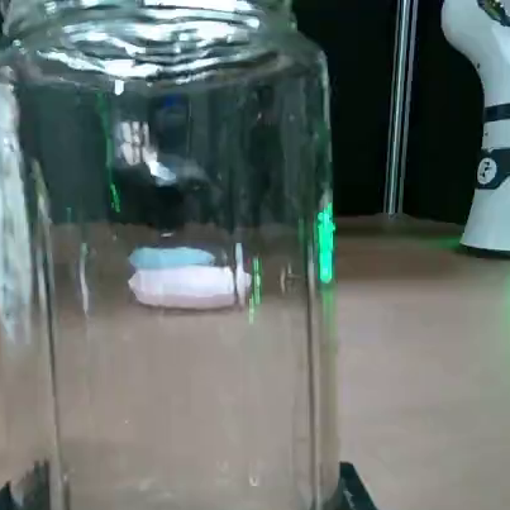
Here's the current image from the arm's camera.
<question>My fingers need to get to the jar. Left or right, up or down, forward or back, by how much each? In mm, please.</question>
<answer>Travel 2 millimetres to the left, 87 millimetres up and 55 millimetres back.</answer>
